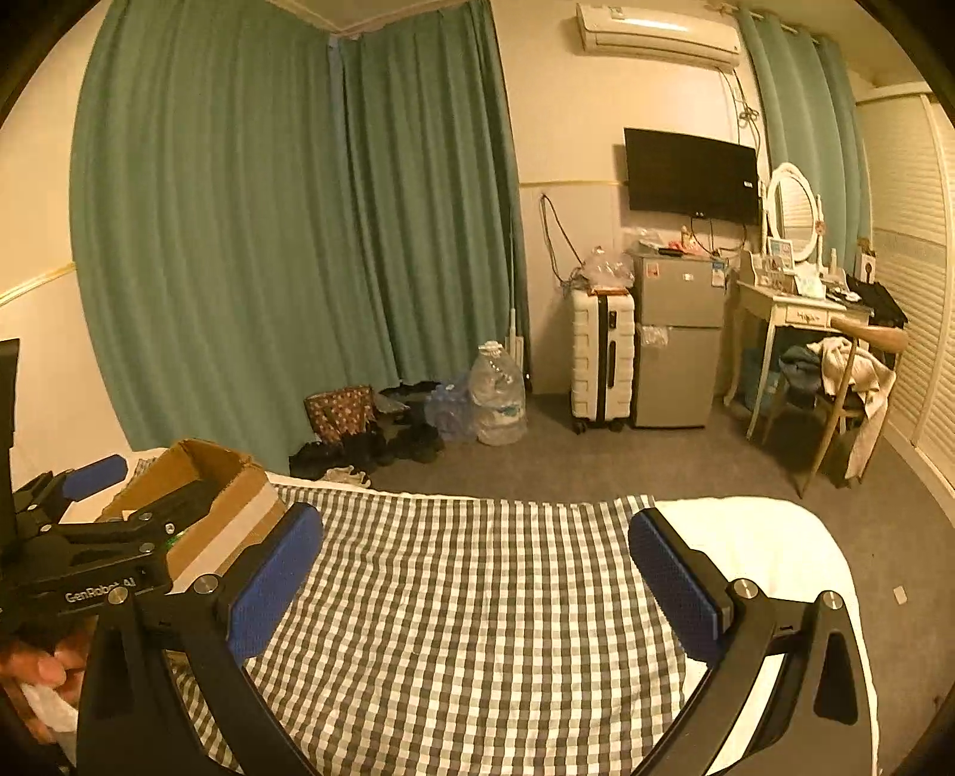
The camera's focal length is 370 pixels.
Question: Pretend the robot grabs the box near [246, 510] and brings it to the white bottle near [499, 400]. Does the gripper carry it left or right in the frame?
Answer: right

Question: Does the white bottle near [499, 400] measure wider than 0.4 m? Write 1 for yes and 0 for no.
Answer: 0

Question: The box near [246, 510] doesn't move, so does the white bottle near [499, 400] have to travel farther from the camera or closer to the camera to get to it?
Answer: closer

